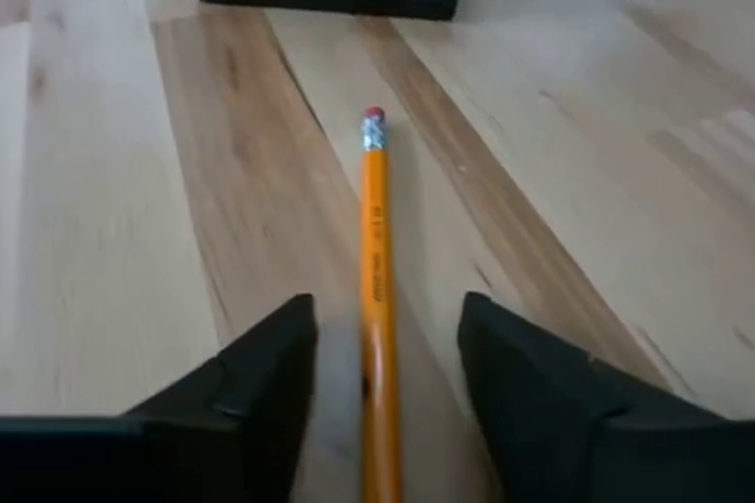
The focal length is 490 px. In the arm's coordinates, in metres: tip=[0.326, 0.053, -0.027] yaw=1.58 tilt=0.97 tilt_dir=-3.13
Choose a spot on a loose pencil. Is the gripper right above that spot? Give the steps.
Loose pencil: pixel (377, 263)
Spot straight below the gripper: (395, 321)
Offset right in the picture ≈ -0.004 m
Offset up in the picture ≈ 0.006 m
Picture right, in the arm's axes = (cos(yaw), sin(yaw)) = (cos(1.58), sin(1.58)) = (-0.009, 1.000)
Picture up, in the arm's axes = (-sin(yaw), cos(yaw)) = (-1.000, -0.009)
Move = offset right × picture right + offset up × picture up = -0.004 × (-0.009, 1.000) + 0.006 × (-1.000, -0.009) = (-0.006, -0.004) m
New position = tip + move = (0.326, 0.053) + (-0.006, -0.004) = (0.320, 0.049) m
Length of the move = √((-0.006)² + (-0.004)²) = 0.007 m
Lined up (within 0.02 m)? 0.007 < 0.02, so yes
